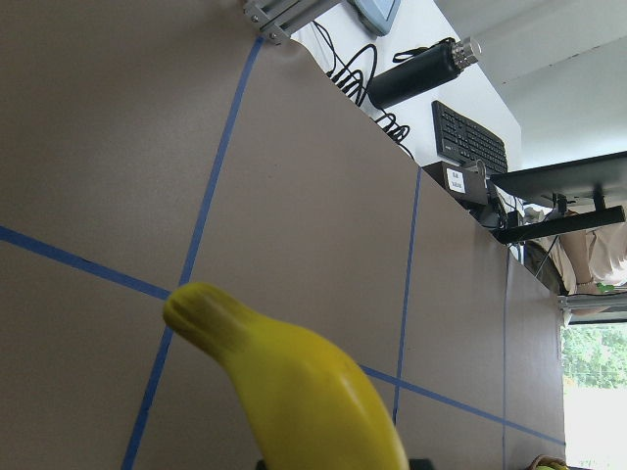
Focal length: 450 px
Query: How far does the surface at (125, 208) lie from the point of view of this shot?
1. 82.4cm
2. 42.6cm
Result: 2
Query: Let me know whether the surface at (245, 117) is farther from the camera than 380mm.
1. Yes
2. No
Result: 1
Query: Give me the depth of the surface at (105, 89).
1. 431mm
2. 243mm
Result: 1
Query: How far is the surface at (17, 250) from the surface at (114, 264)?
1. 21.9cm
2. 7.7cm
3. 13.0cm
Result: 2
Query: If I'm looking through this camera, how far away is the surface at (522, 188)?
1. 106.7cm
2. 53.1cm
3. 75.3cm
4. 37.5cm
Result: 1
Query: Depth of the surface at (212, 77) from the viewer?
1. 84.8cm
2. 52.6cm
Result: 2
